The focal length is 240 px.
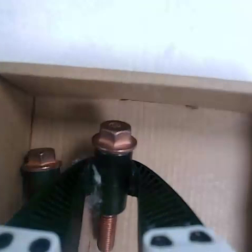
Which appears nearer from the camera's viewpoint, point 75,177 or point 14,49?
point 75,177

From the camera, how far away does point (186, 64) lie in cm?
14.3

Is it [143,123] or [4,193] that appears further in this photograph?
[143,123]

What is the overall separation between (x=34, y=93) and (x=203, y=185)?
0.112m

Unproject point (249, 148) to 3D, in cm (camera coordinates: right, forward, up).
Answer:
(7.3, 14.4, -1.3)

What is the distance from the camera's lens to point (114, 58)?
139 mm

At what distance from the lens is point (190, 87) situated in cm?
9.5

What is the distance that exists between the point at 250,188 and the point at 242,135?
0.032 meters

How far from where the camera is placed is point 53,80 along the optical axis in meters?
0.097

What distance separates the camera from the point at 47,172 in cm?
12.3

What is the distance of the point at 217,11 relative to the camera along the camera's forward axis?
14.5cm

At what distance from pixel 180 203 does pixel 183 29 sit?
0.102 metres

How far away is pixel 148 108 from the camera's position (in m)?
0.141

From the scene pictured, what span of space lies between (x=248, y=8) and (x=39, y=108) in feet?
0.458

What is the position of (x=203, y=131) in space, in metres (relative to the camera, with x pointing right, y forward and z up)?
(0.046, 0.144, -0.003)

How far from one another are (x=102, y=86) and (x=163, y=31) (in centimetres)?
6.3

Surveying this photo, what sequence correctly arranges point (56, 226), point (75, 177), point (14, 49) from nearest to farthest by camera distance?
1. point (56, 226)
2. point (75, 177)
3. point (14, 49)

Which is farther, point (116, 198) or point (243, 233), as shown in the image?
point (243, 233)

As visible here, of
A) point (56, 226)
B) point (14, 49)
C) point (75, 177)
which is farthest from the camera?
point (14, 49)

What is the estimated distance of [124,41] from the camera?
0.458 feet

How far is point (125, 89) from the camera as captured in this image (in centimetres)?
10.5

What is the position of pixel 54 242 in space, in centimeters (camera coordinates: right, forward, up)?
(-2.2, 7.3, -3.6)

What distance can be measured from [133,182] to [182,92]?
0.048 m
